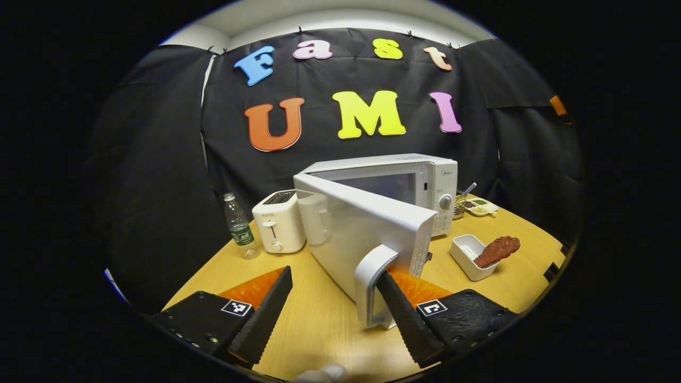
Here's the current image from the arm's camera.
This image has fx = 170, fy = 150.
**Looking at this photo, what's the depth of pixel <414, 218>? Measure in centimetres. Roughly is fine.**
11 centimetres

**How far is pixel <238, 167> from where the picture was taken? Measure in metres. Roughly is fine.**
0.72 metres

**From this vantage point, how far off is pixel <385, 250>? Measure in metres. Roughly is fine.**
0.13 metres

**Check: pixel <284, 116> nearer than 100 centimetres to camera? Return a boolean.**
true

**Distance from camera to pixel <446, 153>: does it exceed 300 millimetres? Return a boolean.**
true

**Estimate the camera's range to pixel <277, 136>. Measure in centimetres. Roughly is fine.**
73 centimetres

